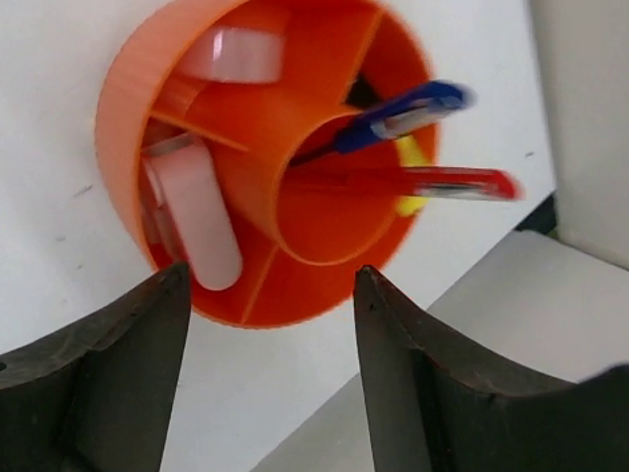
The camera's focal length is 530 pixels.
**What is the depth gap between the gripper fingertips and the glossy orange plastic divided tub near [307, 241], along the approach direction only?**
About 5.0 cm, forward only.

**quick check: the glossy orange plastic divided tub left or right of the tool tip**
My answer: right.

